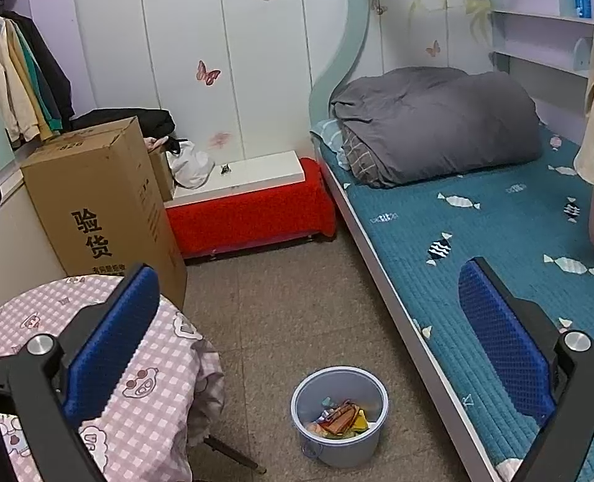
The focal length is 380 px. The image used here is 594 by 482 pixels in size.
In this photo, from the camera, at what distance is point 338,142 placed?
179.9 centimetres

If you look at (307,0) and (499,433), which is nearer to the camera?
(499,433)

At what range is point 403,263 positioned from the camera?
111.6 cm

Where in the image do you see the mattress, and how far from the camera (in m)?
(493, 233), 1.133 m

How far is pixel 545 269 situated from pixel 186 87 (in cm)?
176.2

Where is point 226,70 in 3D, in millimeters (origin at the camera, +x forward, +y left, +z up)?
(1760, 362, 840)

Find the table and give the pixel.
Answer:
[133, 369]

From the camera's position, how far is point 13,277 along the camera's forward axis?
1.098 meters

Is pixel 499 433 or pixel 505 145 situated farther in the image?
pixel 505 145

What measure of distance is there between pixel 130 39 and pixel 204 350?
164.3 cm

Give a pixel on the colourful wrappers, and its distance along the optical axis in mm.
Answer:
[338, 419], 1038 mm

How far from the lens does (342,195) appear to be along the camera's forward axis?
1577mm

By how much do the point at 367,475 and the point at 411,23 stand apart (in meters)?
2.046

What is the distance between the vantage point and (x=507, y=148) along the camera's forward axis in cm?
139.5

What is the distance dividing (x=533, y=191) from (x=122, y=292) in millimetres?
1528

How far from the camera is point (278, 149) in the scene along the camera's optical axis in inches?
80.20

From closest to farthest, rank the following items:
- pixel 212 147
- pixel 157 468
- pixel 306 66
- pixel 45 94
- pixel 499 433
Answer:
pixel 157 468, pixel 499 433, pixel 45 94, pixel 306 66, pixel 212 147

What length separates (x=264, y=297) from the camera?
1.715m

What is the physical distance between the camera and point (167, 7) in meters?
1.532

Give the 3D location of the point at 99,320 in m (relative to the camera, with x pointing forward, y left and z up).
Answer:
(0.087, 0.050, -0.023)
